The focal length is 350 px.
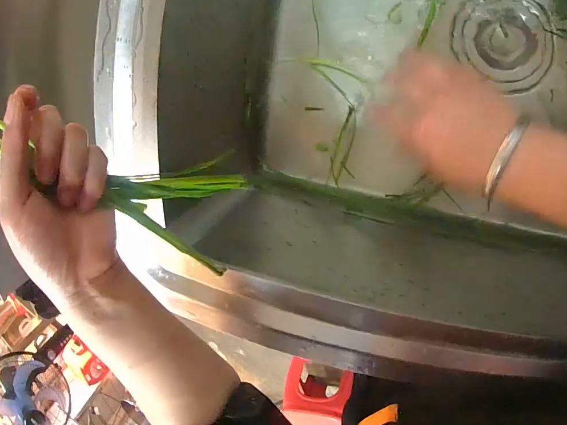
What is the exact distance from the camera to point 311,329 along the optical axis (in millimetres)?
262

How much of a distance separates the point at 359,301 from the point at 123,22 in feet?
0.922

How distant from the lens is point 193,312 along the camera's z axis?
0.309 m

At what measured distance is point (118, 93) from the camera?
250 mm

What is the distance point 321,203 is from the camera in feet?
1.208

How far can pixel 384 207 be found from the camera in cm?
34.9

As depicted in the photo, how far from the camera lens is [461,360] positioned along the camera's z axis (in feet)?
0.724

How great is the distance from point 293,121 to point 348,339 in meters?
0.244

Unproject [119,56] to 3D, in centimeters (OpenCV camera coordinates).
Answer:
(-14.0, -11.7, 23.8)

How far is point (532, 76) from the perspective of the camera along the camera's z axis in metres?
0.266

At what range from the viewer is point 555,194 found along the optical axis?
151 millimetres

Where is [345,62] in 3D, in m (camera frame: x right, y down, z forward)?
(0.057, -0.157, 0.340)

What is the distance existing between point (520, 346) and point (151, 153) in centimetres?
31.5

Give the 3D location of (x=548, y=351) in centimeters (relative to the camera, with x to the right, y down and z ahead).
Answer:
(18.7, 10.9, 18.9)

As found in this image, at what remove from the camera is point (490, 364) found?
212mm
